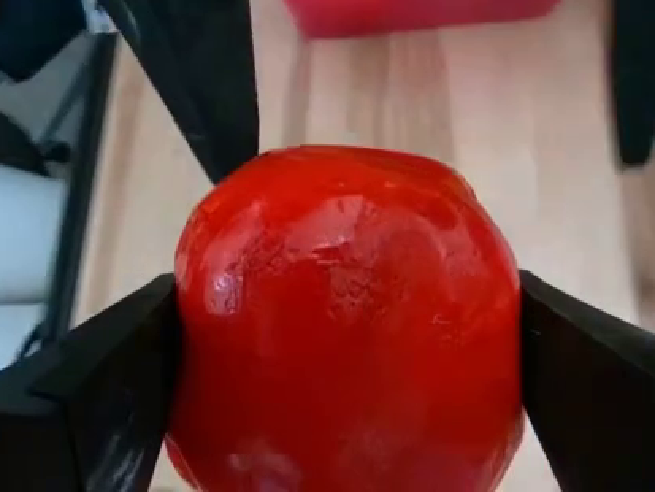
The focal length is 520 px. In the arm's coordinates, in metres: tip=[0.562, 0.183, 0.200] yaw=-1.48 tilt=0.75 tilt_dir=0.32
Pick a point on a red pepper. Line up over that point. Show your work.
Red pepper: pixel (348, 284)
Spot straight below the gripper: (343, 297)
Gap right in the image ≈ 0.004 m
Gap up in the image ≈ -0.003 m
Image right, in the arm's axes = (cos(yaw), sin(yaw)) = (cos(-1.48), sin(-1.48)) = (0.091, -0.996)
Image up, in the arm's axes = (-sin(yaw), cos(yaw)) = (0.996, 0.091)
Move = gap right * image right + gap up * image up = 0.004 * (0.091, -0.996) + (-0.003) * (0.996, 0.091) = (-0.003, -0.004) m
Goal = tip + move = (0.562, 0.183) + (-0.003, -0.004) = (0.559, 0.179) m
Distance to move = sqrt((-0.003)^2 + (-0.004)^2) = 0.005 m
Already lined up (within 0.02 m)? 0.005 < 0.02, so yes
